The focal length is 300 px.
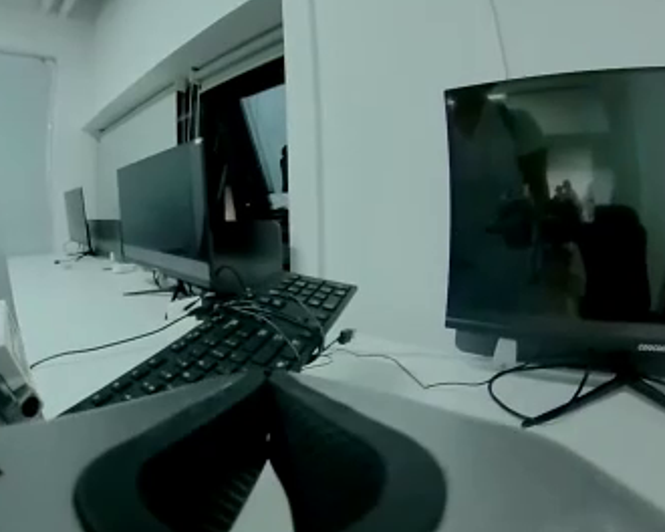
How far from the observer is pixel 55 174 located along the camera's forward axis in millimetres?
1781

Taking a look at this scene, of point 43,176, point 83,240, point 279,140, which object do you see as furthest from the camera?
point 43,176

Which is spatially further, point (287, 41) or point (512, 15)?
point (287, 41)

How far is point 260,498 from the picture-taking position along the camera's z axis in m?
0.293

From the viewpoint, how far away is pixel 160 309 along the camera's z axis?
0.816 meters

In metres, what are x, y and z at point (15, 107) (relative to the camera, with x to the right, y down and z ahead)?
(-2.471, -1.215, 1.397)

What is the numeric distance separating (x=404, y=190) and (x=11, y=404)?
0.755 m

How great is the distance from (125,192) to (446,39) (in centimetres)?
111.7

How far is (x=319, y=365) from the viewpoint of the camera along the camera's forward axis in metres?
0.578

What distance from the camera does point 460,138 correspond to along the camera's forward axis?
0.429 metres

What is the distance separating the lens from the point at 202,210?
66.5cm

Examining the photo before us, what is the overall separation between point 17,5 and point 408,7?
3.234 m

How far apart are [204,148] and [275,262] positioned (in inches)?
13.78

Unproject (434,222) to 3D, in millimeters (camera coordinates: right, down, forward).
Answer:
(234, -95, 696)

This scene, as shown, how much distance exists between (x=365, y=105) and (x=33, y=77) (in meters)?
2.832

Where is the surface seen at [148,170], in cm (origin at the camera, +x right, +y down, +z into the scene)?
(-56.4, -29.1, 79.7)

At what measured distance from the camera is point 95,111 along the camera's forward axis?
5.298 feet

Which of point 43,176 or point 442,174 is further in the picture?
point 43,176

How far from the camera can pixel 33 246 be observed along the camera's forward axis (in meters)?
1.720

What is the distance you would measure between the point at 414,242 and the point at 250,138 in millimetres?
911

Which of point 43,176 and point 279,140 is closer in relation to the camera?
point 279,140

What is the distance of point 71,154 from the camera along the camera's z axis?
1.863 m

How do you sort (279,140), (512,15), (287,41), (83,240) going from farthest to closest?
1. (83,240)
2. (279,140)
3. (287,41)
4. (512,15)
